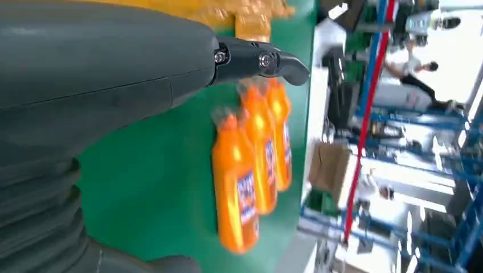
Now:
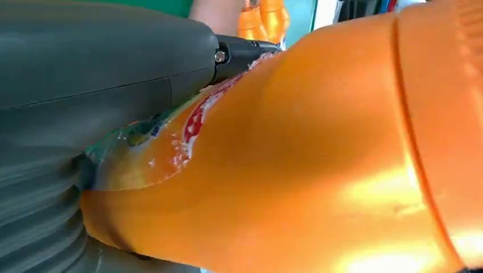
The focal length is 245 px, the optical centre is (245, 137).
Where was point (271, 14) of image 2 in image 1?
[276, 102]
